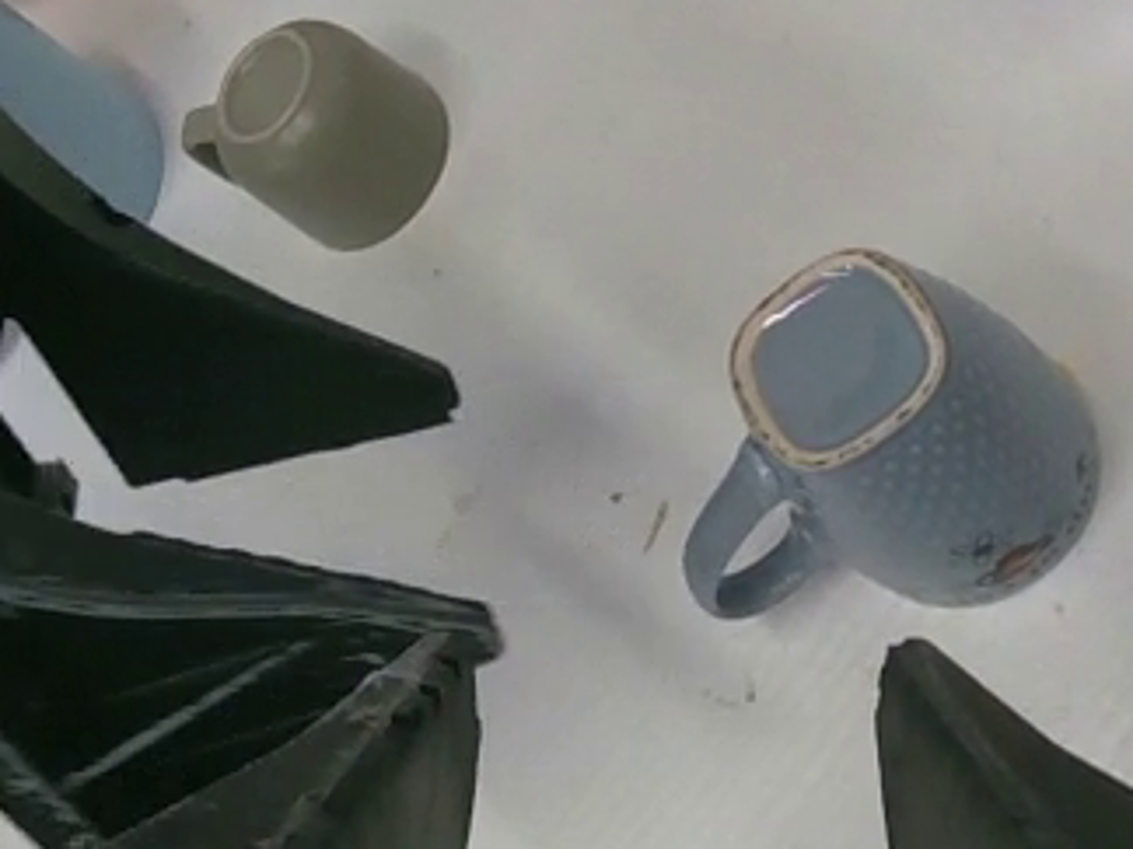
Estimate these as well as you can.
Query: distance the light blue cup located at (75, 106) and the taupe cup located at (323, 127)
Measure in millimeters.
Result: about 133 millimeters
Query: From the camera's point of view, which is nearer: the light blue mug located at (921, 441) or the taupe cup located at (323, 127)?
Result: the light blue mug
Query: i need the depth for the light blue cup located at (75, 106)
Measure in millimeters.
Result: about 491 millimeters
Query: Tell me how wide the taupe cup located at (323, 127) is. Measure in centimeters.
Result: about 7.4 centimeters
